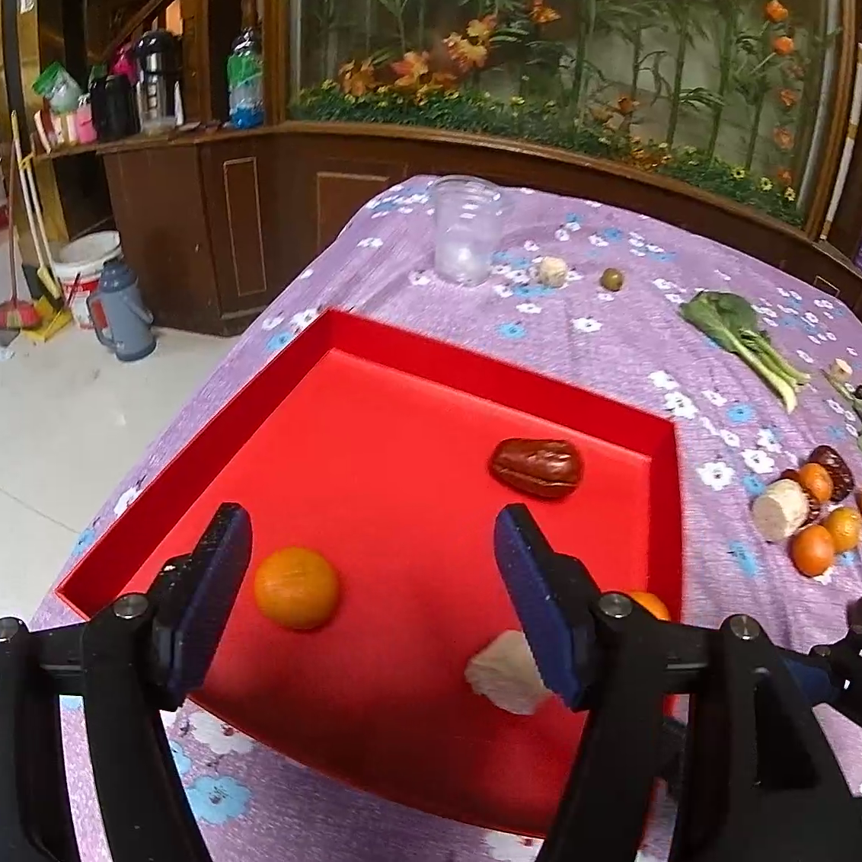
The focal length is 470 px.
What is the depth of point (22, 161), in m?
1.291
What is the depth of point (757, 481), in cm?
24.5
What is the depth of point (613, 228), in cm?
58.1
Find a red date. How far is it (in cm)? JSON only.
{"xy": [537, 467], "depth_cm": 22.5}
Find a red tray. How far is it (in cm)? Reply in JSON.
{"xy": [193, 454], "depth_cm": 20.5}
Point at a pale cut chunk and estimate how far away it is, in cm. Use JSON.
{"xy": [508, 672], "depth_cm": 13.8}
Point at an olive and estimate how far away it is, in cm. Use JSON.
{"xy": [613, 279], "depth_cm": 43.2}
